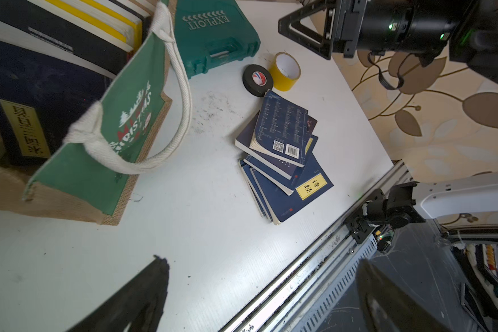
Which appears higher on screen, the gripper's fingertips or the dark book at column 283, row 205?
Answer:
the dark book at column 283, row 205
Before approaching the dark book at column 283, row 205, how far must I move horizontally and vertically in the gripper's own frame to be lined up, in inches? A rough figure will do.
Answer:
2 inches to the right, 7 inches down
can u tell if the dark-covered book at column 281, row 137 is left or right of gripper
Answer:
right
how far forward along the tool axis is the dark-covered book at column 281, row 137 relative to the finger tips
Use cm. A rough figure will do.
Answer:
approx. 35 centimeters
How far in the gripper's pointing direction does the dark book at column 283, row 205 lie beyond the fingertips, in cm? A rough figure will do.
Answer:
approx. 27 centimeters
